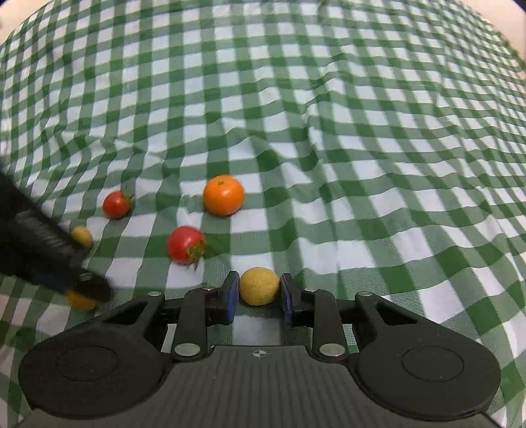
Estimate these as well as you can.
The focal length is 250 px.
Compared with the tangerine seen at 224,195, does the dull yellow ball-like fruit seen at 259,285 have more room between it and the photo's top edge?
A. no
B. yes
B
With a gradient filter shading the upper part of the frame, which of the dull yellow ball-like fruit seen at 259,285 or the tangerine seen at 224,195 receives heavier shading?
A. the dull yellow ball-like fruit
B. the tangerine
B
